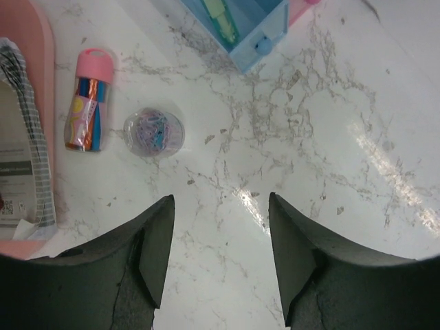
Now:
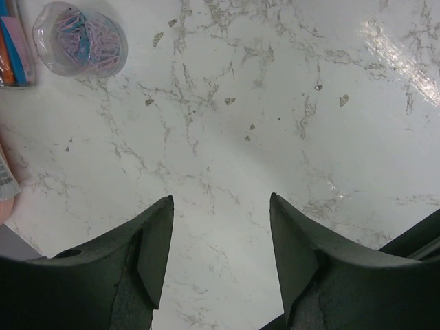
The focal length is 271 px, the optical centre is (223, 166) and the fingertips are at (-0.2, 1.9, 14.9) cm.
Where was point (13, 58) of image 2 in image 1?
[95, 131]
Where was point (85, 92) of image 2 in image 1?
[140, 164]
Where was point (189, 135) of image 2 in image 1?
[217, 214]
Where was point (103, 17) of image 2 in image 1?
[174, 117]
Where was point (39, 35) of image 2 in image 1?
[129, 124]
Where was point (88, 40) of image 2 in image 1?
[162, 134]
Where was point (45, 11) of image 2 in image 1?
[139, 111]
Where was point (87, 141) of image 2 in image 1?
[129, 202]
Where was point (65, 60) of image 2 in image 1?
[137, 142]
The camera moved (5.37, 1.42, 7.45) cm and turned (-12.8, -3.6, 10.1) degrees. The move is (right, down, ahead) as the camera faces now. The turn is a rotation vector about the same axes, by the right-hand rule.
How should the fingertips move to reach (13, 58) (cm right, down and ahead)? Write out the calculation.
In image 1: (95, 131)
Lens distortion: small
Without the rotation = (95, 131) rotated by (12.8, 3.6, -10.1) degrees = (100, 91)
Parallax in x = 100 − 13 = 87 px
Pixels from centre = 100 − 223 = -123 px
Depth = (focal length × move right − pixels from centre × move ahead) / parallax = (271 × 5.37 − (-123) × 7.45) / 87 = (1455.27 − (-916.35)) / 87 = 2371.62 / 87 = 27.3 cm
Right of the camera ≈ -21.5 cm
Down from the camera ≈ -11.1 cm
From the fingertips = (right, down, depth) − fingertips = (-21.5, -11.1, 27.3) − (-0.2, 1.9, 14.9) = (-21.3, -13.0, 12.4) cm
Between the fingers? no
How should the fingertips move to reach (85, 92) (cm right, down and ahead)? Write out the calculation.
In image 1: (140, 164)
Lens distortion: small
Without the rotation = (140, 164) rotated by (12.8, 3.6, -10.1) degrees = (152, 117)
Parallax in x = 152 − 85 = 67 px
Pixels from centre = 152 − 223 = -71 px
Depth = (focal length × move right − pixels from centre × move ahead) / parallax = (271 × 5.37 − (-71) × 7.45) / 67 = (1455.27 − (-528.95)) / 67 = 1984.22 / 67 = 29.6 cm
Right of the camera ≈ -15.3 cm
Down from the camera ≈ -8.2 cm
From the fingertips = (right, down, depth) − fingertips = (-15.3, -8.2, 29.6) − (-0.2, 1.9, 14.9) = (-15.1, -10.1, 14.7) cm
Between the fingers? no
